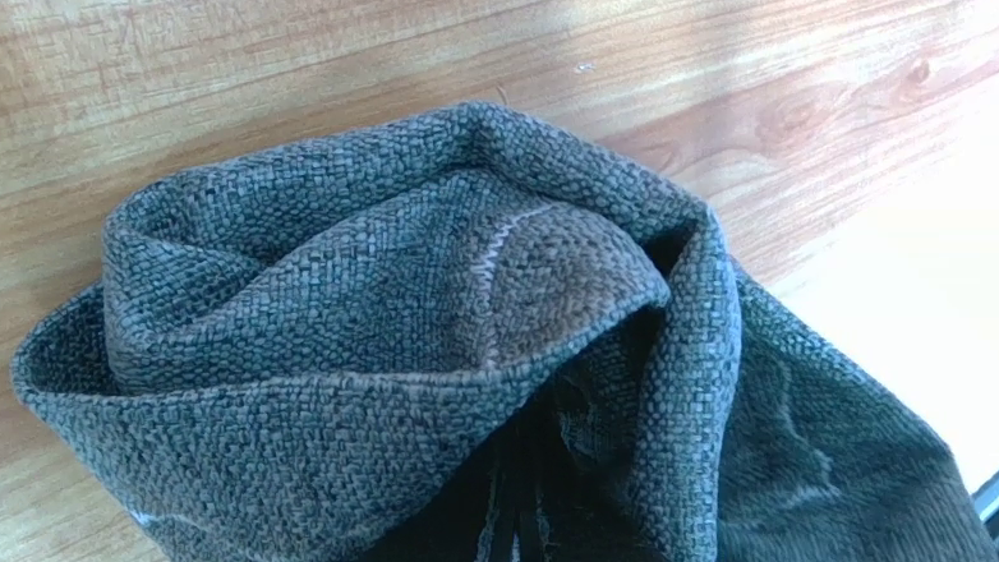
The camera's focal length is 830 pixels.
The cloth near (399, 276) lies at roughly 10cm from the camera.
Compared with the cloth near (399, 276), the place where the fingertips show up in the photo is lower.
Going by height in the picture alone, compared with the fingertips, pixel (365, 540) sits lower.
